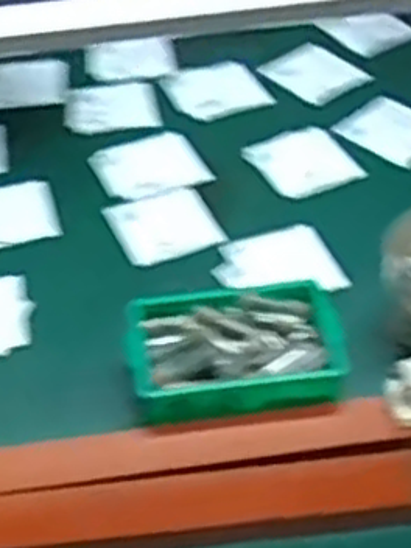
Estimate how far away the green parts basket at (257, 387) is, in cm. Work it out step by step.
Edge pixels: (126, 363), (345, 336)
Physical span ≈ 16.1 cm
Apparent span = √((345 − 126)² + (363 − 336)²) = 221 px
Focal length ≈ 1030 px
Distance = focal length × physical span ÷ apparent span = 1030 × 16.1 ÷ 221 = 75.0 cm
